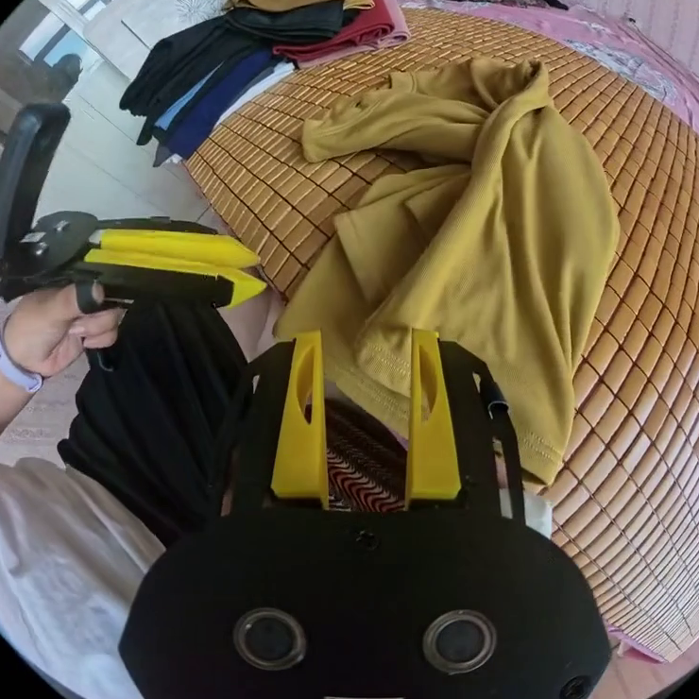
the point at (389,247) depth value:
23.7 centimeters
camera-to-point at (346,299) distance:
24.5 centimeters
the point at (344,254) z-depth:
25.0 centimeters
